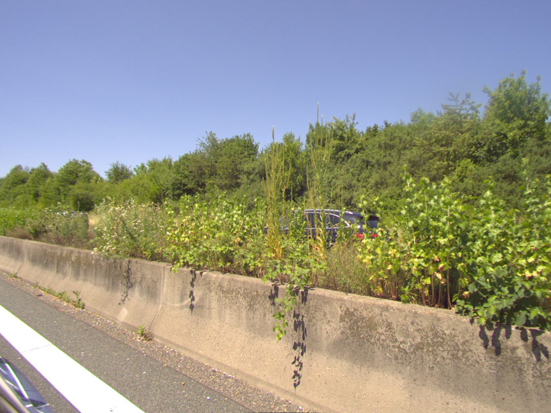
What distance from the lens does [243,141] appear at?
1776 inches

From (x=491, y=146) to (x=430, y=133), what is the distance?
13.8 feet

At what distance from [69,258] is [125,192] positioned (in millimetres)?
57873

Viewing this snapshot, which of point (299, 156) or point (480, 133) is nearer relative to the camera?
point (480, 133)

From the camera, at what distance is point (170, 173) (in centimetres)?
5064

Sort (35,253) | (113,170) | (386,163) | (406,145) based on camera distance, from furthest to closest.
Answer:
(113,170) > (386,163) > (406,145) > (35,253)

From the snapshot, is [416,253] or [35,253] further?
[35,253]

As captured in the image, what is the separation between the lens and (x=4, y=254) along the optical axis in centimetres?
927

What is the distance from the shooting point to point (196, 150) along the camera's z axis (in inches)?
1799

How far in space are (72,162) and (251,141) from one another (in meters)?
56.9

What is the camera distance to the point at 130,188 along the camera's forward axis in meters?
58.9

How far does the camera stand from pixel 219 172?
1636 inches

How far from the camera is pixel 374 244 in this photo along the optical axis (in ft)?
11.4

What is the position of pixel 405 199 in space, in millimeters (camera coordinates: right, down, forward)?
(9396, -463, 24511)

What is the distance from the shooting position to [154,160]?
212ft

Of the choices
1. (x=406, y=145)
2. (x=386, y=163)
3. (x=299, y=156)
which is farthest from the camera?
(x=299, y=156)

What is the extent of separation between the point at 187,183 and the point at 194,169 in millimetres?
2603

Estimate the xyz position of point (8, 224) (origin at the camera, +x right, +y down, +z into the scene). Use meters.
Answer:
(-8.29, 0.54, 10.96)

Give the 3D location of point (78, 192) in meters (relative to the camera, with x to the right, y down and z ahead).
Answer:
(-36.16, -2.56, 64.27)

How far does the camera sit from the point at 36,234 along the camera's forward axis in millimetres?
8766

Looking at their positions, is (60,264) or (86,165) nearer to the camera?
(60,264)

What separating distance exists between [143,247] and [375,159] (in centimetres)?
2704

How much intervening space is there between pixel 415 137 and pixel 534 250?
97.9ft
